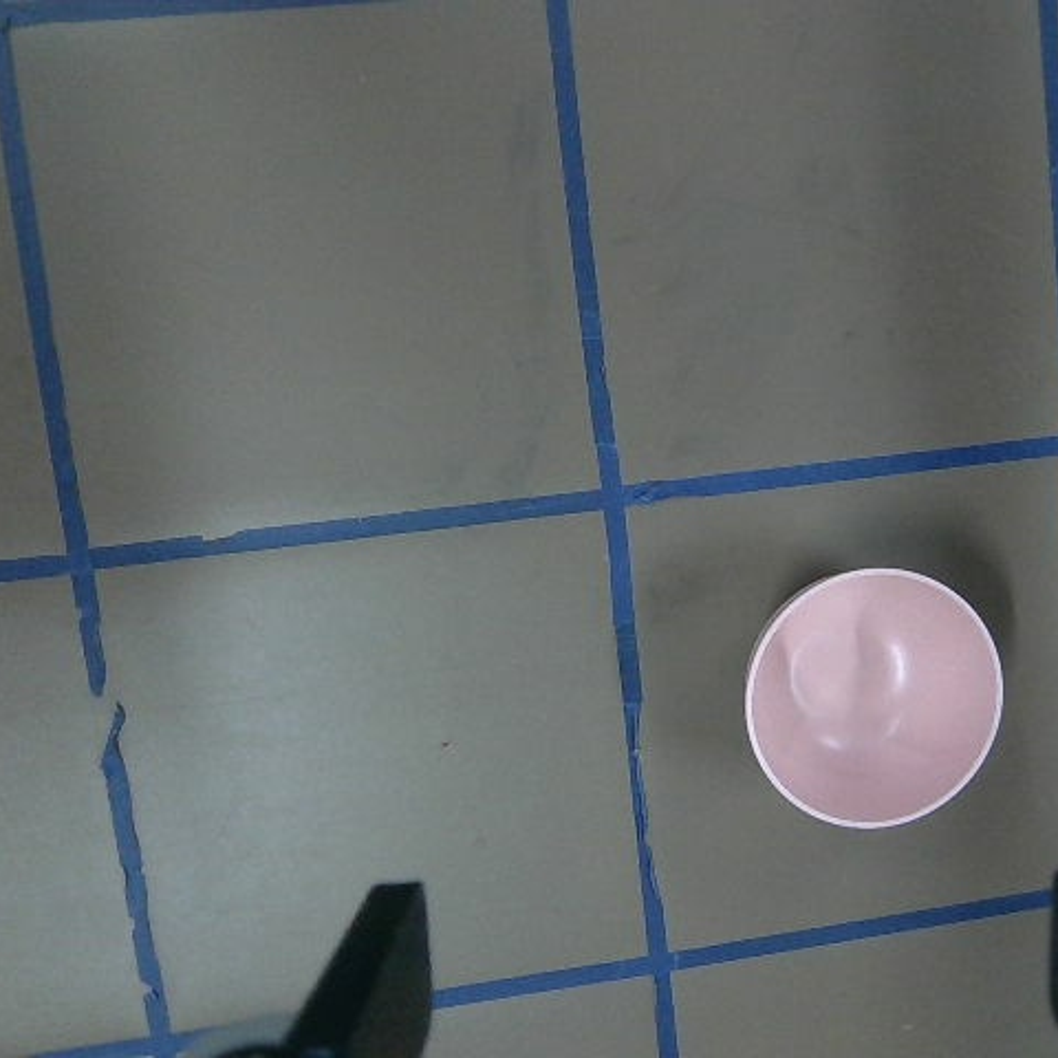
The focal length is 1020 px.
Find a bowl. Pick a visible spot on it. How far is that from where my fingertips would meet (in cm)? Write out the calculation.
Where the fingertips would meet: pixel (733, 901), depth ≈ 16.0 cm
Bowl: pixel (873, 697), depth ≈ 51.1 cm
Ahead = object depth - fingertip depth = 51.1 - 16.0 = 35.1 cm
Right of the fingertips ≈ 9.7 cm
Down from the fingertips ≈ 2.5 cm
Total distance = sqrt(ahead^2 + right^2 + down^2) = sqrt(35.1^2 + 9.7^2 + 2.5^2) = 36.5 cm
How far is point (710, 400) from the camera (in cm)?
48.9
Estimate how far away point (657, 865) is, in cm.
51.0
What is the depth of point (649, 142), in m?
0.474
